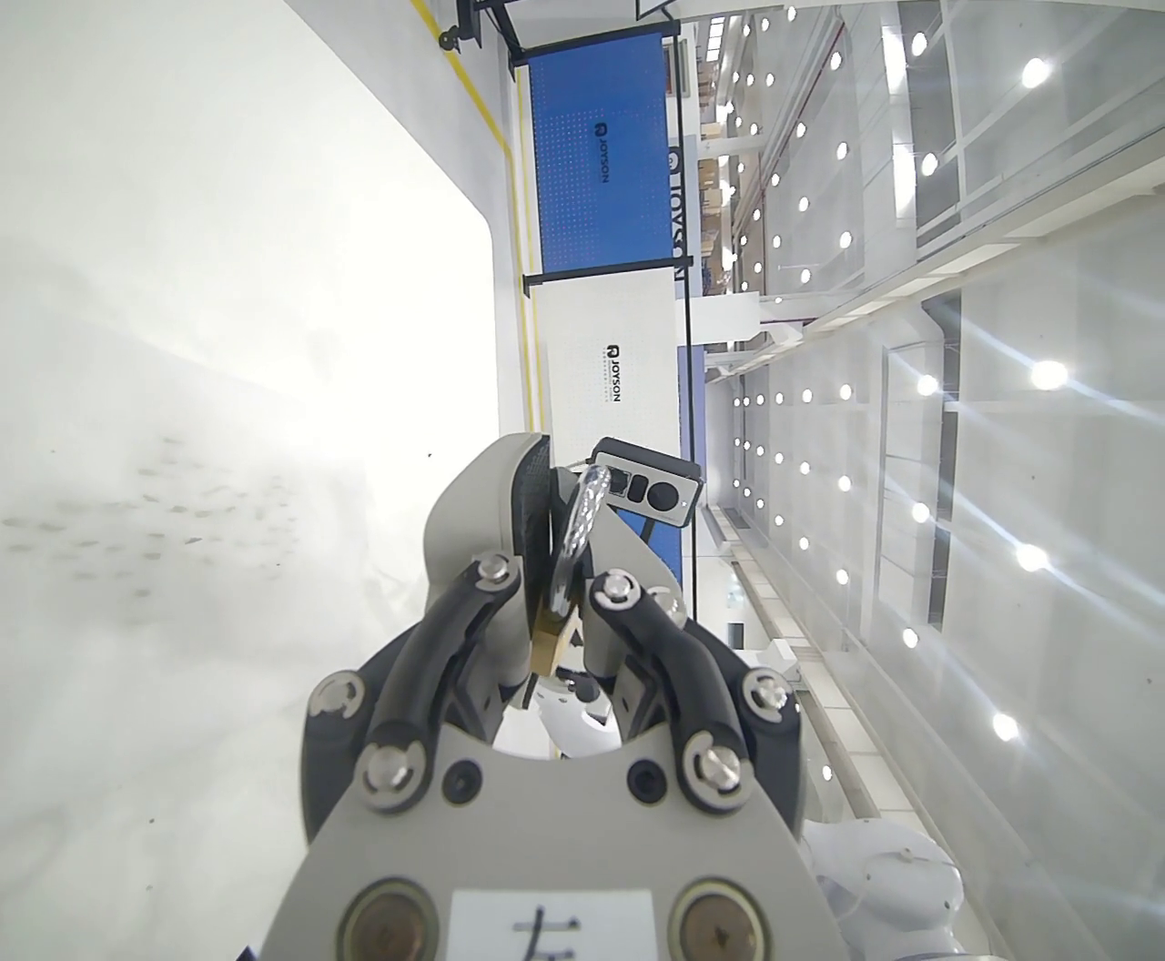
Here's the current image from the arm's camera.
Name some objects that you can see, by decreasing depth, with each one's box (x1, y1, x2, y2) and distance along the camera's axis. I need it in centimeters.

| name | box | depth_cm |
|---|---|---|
| white partition panel | [674, 292, 765, 347] | 476.3 |
| white partition panel | [534, 268, 680, 464] | 293.1 |
| blue partition panel | [530, 34, 674, 272] | 268.9 |

